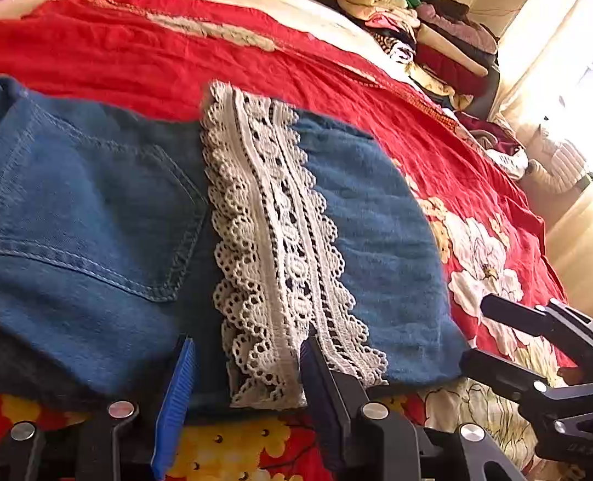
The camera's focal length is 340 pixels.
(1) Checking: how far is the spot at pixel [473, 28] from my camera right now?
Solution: 1494 millimeters.
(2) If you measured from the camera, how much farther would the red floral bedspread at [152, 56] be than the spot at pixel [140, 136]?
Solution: 81 millimeters.
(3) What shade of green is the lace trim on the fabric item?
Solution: The lace trim isn't green; it is a whitish cream colour.
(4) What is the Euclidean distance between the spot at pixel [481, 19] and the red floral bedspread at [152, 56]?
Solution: 2324 millimeters.
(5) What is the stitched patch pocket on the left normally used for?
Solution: It is normally used for holding small personal items.
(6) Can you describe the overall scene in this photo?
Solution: A blue denim item trimmed with a wide strip of pale lace lies on a red, flower-patterned cover. Dark gripper fingers reach in from the bottom and right edges. In the background there is a pile of folded fabrics beside a bright, curtained area.
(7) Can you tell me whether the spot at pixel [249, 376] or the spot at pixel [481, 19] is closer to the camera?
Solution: The spot at pixel [249, 376].
